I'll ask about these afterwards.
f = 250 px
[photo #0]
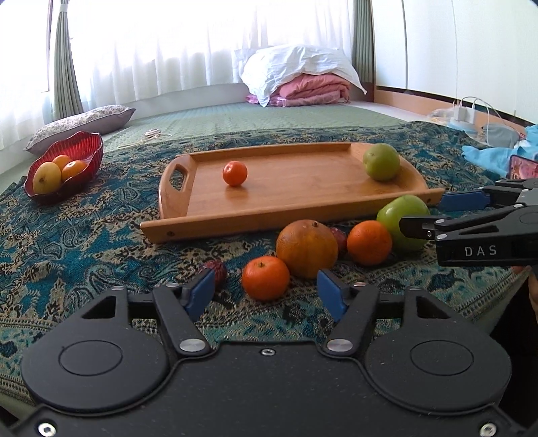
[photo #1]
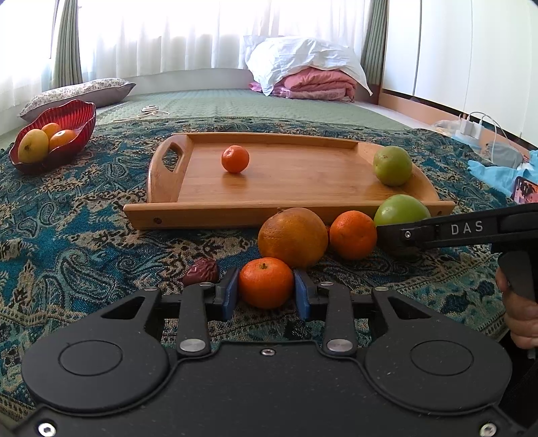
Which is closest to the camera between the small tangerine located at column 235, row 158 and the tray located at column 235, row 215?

The tray is closer to the camera.

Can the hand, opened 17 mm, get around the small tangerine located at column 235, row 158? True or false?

false

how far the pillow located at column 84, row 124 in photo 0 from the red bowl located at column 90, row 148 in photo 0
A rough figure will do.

Around 818 mm.

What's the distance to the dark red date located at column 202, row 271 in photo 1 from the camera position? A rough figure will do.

Around 154 mm.

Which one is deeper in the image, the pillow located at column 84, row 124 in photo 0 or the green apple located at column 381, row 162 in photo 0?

The pillow, it's more distant.

